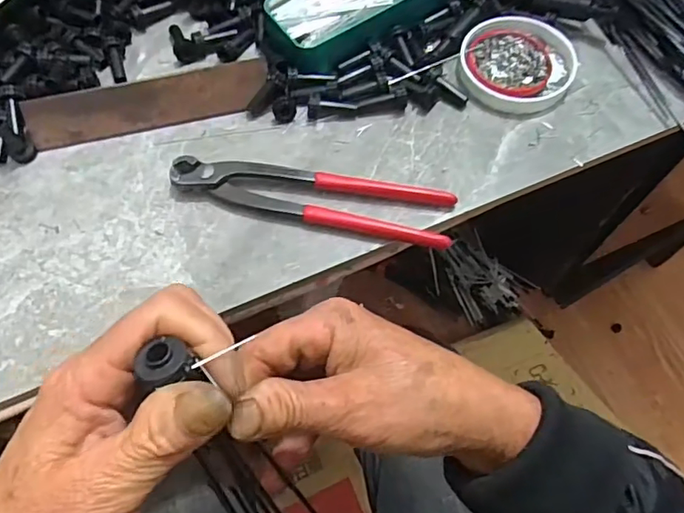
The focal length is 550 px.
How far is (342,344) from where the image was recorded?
0.234 meters

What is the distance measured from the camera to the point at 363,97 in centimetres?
43.4

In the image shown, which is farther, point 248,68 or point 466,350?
point 466,350

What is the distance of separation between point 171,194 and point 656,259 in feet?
3.983

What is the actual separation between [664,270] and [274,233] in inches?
51.96

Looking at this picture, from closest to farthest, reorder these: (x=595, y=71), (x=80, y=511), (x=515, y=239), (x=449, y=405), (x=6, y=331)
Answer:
(x=80, y=511)
(x=449, y=405)
(x=6, y=331)
(x=595, y=71)
(x=515, y=239)

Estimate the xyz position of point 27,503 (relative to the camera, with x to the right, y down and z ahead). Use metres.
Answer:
(-0.101, 0.079, 0.172)

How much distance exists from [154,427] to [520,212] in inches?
38.30

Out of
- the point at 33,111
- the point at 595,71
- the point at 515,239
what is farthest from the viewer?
the point at 515,239

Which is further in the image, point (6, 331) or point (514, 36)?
point (514, 36)

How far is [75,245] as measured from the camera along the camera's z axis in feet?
1.247

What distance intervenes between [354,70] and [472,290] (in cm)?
83.2

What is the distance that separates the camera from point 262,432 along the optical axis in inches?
8.79

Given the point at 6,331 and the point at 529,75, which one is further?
the point at 529,75

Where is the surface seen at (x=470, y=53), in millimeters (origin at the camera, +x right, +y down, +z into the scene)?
(104, -164, 447)

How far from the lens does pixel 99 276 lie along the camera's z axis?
14.56 inches

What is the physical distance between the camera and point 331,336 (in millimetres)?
235

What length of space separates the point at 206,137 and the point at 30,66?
0.486 feet

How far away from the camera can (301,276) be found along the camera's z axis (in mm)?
370

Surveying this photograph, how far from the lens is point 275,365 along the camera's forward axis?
0.239 metres

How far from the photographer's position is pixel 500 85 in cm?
43.9

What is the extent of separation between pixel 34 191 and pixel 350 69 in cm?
25.9

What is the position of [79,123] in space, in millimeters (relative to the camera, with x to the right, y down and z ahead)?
(-199, -101, 415)
